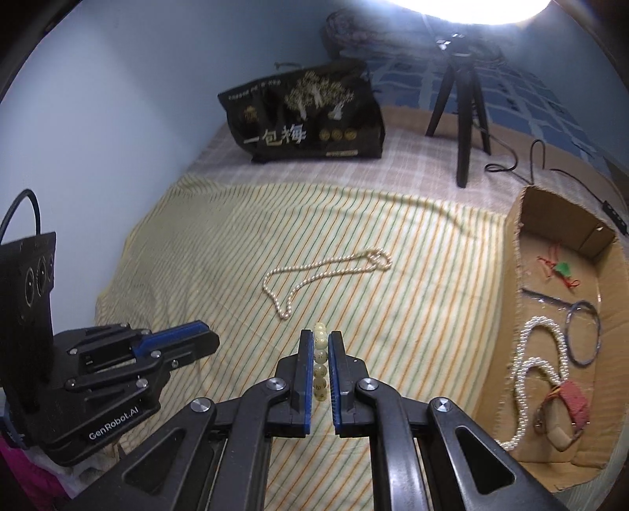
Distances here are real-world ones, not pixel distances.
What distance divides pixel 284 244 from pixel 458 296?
0.642 ft

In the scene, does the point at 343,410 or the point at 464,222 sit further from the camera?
the point at 464,222

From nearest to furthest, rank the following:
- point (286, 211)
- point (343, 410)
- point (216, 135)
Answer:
point (343, 410) < point (286, 211) < point (216, 135)

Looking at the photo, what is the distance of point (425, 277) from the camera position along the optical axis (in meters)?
0.22

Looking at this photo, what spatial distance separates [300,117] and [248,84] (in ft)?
0.31

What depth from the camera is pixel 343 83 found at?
233mm

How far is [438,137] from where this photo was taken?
0.31m

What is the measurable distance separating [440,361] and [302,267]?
0.17 m

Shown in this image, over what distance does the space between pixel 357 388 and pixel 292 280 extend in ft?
0.61

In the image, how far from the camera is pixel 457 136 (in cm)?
30.4

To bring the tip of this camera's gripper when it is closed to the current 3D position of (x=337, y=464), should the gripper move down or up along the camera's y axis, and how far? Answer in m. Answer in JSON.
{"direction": "down", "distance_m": 0.125}

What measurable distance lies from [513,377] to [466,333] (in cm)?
7.9

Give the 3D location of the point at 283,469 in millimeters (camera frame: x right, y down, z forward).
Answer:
(-30, 177, 164)

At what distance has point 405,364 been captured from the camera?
0.606ft

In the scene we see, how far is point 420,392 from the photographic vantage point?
0.557 ft

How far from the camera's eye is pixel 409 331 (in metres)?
0.20

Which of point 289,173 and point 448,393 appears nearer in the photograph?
point 448,393

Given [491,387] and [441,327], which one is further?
[441,327]

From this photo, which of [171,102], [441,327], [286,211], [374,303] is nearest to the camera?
[441,327]

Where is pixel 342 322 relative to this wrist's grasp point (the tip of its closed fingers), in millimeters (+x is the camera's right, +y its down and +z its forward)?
(22, 8, 87)

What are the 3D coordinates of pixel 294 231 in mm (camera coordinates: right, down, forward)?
(-26, -49, 284)

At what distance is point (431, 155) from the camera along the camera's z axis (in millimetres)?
295

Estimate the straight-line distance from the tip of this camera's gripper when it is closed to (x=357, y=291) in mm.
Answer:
107

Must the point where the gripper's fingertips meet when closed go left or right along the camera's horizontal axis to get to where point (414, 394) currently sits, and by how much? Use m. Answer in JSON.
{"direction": "right", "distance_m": 0.080}

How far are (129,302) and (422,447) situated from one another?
0.44 meters

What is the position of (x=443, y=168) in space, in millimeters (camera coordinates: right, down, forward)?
(175, -144, 278)

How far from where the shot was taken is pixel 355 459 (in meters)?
0.16
